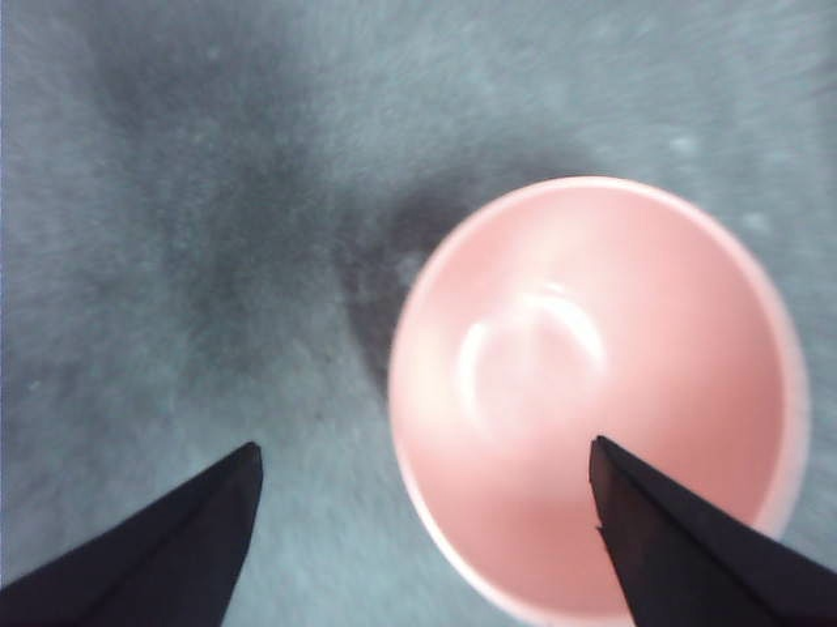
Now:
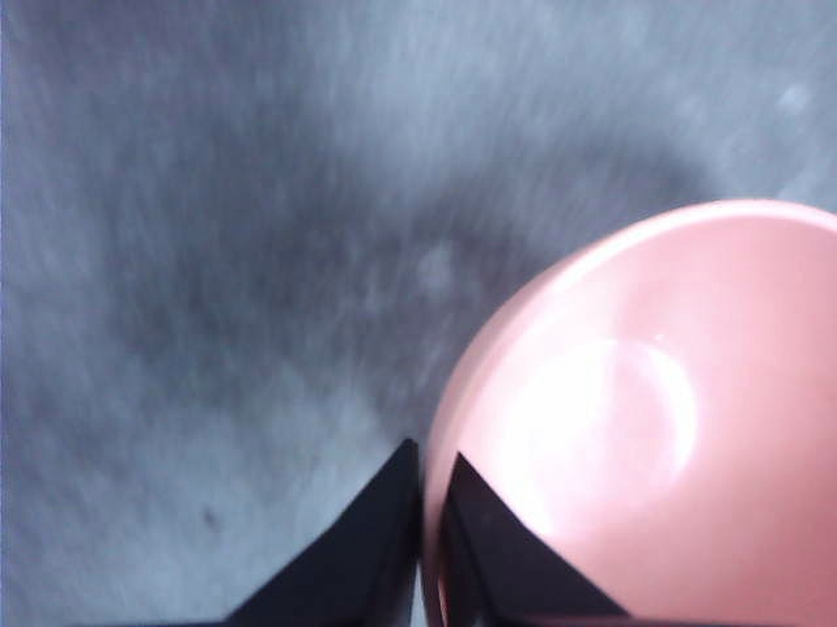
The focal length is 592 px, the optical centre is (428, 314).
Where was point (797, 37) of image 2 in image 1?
[684, 99]
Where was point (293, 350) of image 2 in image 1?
[301, 333]
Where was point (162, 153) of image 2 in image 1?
[207, 188]
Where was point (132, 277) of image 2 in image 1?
[183, 277]
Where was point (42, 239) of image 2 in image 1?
[118, 250]
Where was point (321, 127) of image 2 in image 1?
[322, 169]
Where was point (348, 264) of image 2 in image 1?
[343, 268]
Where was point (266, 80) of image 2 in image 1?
[283, 137]
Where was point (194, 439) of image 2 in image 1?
[225, 400]
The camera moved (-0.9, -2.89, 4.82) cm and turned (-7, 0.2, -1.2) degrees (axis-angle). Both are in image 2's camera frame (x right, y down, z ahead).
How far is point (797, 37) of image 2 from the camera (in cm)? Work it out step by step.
Match in image 1: (684, 99)
Lens distortion: small
Corrected for the turn = (684, 99) rotated by (7, -0.2, 1.2) degrees = (701, 19)
Disparity in x = 701 − 797 = -96 px
Pixels from centre = 701 − 428 = 273 px
Depth = (focal length × move right − pixels from centre × move ahead) ÷ disparity = (592 × (-0.9) − 273 × 4.82) ÷ (-96) = (-532.8 − 1315.86) ÷ (-96) = -1848.66 ÷ (-96) = 19.3 cm
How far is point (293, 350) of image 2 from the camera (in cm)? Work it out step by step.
Match in image 1: (301, 333)
Lens distortion: small
Corrected for the turn = (301, 333) rotated by (7, -0.2, 1.2) degrees = (299, 258)
Disparity in y = 258 − 350 = -92 px
Pixels from centre = 258 − 314 = -56 px
Depth = (focal length × move down − pixels from centre × move ahead) ÷ disparity = (592 × (-2.89) − (-56) × 4.82) ÷ (-92) = (-1710.88 − (-269.92)) ÷ (-92) = -1440.96 ÷ (-92) = 15.7 cm
